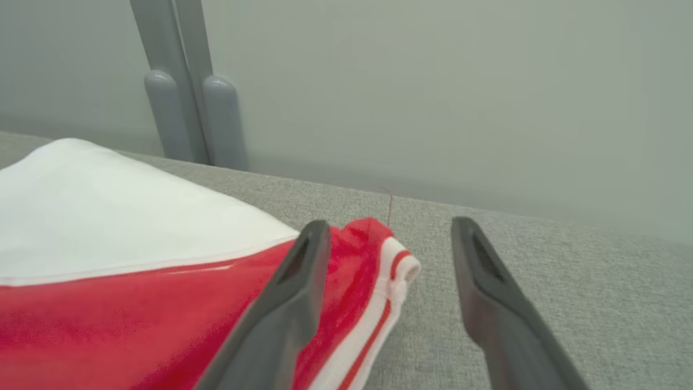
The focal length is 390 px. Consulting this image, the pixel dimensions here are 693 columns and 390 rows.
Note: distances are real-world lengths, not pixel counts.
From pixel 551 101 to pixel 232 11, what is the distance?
362mm

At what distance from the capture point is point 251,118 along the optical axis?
50.8 centimetres

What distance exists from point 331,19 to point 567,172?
1.162 feet

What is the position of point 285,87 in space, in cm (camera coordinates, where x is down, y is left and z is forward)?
(-12.6, 7.0, 46.6)

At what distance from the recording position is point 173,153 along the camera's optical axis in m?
0.538

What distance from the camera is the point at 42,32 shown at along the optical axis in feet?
1.455

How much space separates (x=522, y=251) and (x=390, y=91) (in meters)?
0.284

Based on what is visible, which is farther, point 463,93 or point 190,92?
point 190,92

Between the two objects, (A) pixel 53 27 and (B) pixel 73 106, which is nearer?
(A) pixel 53 27

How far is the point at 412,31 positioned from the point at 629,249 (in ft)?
0.934

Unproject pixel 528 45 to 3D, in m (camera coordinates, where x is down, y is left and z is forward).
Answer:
(-0.155, -0.188, 0.387)

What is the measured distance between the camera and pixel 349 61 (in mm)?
430

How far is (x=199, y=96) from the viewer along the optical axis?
49.1cm

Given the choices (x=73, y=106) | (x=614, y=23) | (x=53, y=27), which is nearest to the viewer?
(x=614, y=23)

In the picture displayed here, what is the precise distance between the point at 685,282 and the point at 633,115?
29.3 cm

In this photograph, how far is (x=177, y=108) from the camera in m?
0.496

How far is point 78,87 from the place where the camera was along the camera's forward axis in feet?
1.614

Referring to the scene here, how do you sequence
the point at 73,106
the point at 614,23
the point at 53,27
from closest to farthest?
the point at 614,23, the point at 53,27, the point at 73,106

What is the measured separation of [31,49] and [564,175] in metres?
0.666

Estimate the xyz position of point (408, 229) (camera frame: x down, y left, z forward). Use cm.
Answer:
(2.0, -3.6, 22.0)

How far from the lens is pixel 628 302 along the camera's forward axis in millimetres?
190

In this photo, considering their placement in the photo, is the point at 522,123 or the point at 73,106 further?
the point at 73,106

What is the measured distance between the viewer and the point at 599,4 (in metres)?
0.350
